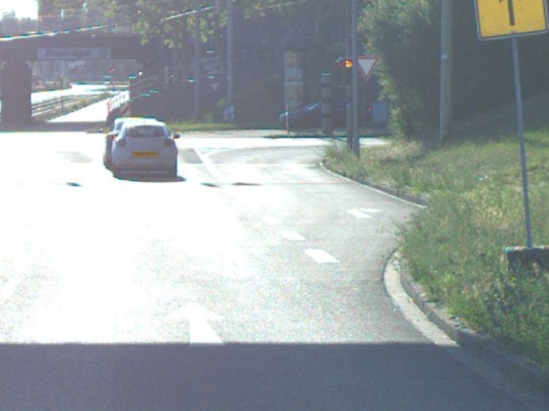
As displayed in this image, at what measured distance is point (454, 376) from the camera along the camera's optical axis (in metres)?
17.6

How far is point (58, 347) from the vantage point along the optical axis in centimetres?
1971

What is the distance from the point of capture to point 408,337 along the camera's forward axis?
2057cm

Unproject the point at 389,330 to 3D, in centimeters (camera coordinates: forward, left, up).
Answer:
(2150, -89, -96)

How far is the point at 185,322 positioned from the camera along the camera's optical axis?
2241 cm

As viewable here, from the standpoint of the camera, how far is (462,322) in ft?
72.8

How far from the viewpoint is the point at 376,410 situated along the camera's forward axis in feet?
50.7

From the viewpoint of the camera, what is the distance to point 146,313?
2349cm

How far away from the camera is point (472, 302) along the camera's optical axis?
72.2 ft

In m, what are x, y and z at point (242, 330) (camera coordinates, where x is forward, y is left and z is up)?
(21.49, 0.25, -0.96)

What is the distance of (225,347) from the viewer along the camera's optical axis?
1973cm
